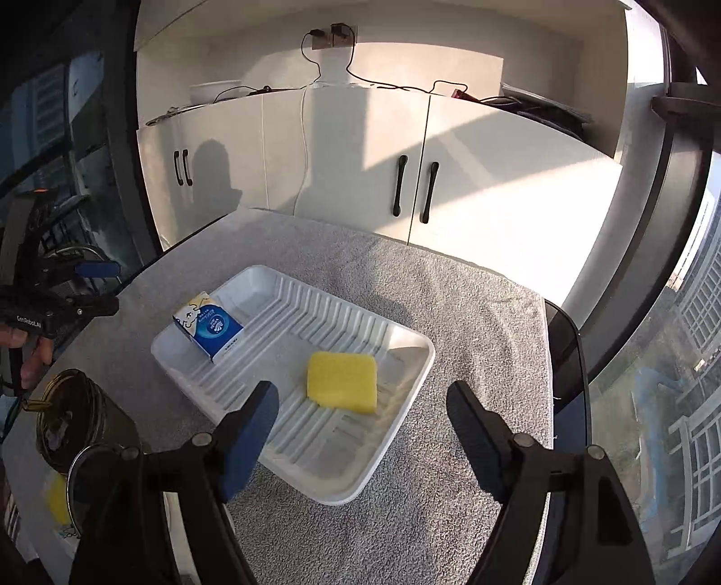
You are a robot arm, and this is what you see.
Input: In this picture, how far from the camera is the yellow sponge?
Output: About 25.0cm
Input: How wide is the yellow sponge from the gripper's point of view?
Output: About 6.6cm
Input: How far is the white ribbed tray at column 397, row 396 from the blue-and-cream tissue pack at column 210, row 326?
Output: About 21.4cm
